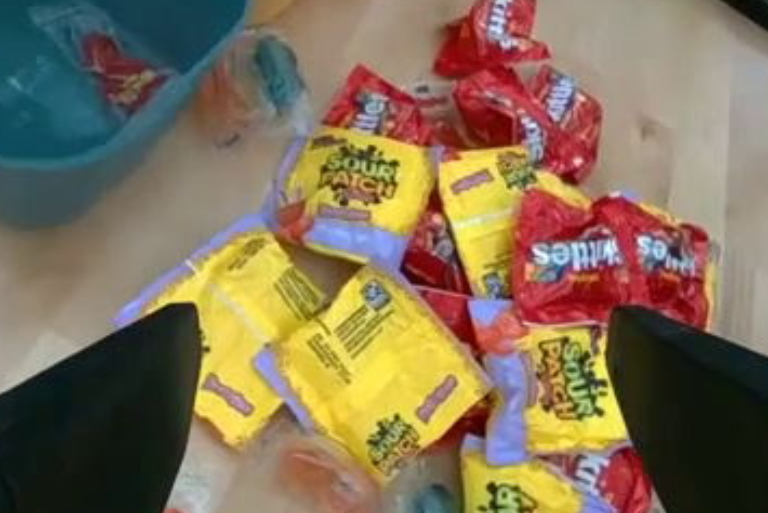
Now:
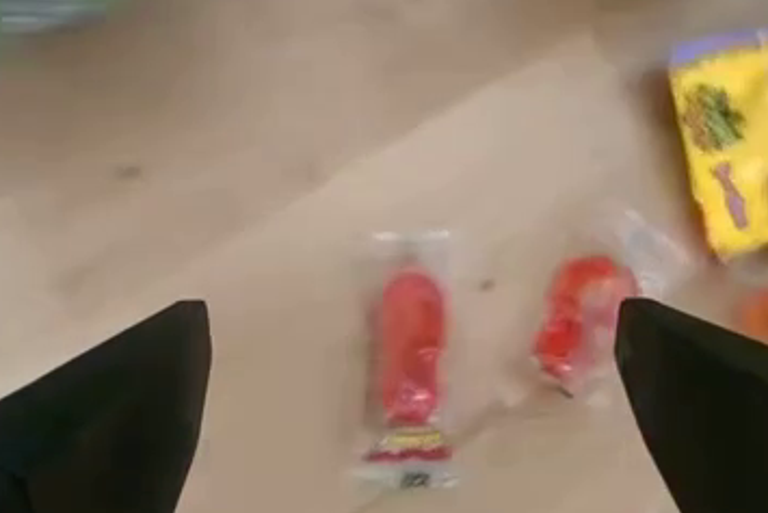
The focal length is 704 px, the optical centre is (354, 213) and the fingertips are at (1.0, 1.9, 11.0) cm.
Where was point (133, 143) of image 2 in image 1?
out of view
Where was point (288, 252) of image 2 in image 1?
out of view
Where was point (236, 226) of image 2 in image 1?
out of view
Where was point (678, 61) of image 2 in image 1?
[128, 320]
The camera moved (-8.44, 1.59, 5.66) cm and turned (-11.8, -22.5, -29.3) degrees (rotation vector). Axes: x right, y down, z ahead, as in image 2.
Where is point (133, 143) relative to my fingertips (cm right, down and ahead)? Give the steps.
Match in image 1: out of view, so can't triangulate
Estimated depth ≈ 21.1 cm
Right of the camera = (x - centre x) × depth / focal length = (133 - 354) × 21.1 / 704 = -6.6 cm
Down from the camera = (y - centre y) × depth / focal length = (143 - 213) × 21.1 / 704 = -2.1 cm
Offset = (right, down, depth) - fingertips = (-6.6, -2.1, 21.1) - (1.0, 1.9, 11.0) = (-7.6, -4.0, 10.1) cm
Is that point where the fingertips would close? no
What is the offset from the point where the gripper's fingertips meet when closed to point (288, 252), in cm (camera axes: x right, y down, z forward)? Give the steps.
Match in image 1: out of view, so can't triangulate
Estimated depth ≈ 21.5 cm
Right of the camera = (x - centre x) × depth / focal length = (288 - 354) × 21.5 / 704 = -2.0 cm
Down from the camera = (y - centre y) × depth / focal length = (252 - 213) × 21.5 / 704 = 1.2 cm
Offset = (right, down, depth) - fingertips = (-2.0, 1.2, 21.5) - (1.0, 1.9, 11.0) = (-3.0, -0.7, 10.5) cm
Is that point where the fingertips would close? no
